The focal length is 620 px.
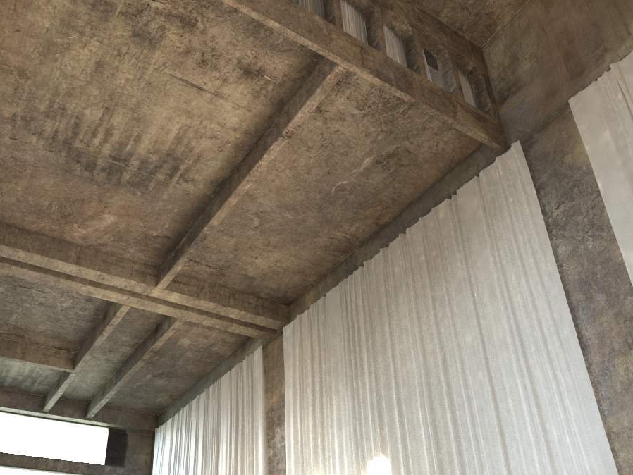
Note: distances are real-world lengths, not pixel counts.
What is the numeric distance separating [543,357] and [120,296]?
9647 mm

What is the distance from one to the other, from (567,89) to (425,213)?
3.41m

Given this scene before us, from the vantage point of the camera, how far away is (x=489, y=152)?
38.0 ft

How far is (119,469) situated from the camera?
20.6 m

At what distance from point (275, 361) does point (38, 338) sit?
22.3 feet

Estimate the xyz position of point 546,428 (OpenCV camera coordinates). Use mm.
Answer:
(3228, 2664, 8476)

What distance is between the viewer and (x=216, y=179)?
12.2 meters

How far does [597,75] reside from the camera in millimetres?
10051

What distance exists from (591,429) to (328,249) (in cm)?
751

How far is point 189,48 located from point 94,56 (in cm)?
147

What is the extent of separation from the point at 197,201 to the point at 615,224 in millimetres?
7689

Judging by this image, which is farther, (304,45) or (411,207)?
(411,207)

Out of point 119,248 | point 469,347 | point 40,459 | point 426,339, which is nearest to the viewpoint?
point 469,347

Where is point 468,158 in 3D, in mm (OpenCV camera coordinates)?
(2874, -1468, 12012)

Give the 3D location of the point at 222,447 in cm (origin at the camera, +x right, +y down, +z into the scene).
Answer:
(-261, 581, 1662)

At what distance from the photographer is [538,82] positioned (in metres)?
11.1

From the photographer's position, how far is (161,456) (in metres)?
20.3

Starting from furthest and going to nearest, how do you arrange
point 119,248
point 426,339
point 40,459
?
point 40,459 → point 119,248 → point 426,339

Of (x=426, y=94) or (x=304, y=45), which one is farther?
(x=426, y=94)

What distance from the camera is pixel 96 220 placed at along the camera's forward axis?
13.0 metres

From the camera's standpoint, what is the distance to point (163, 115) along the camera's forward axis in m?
10.9

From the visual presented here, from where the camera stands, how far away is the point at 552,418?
8393 mm
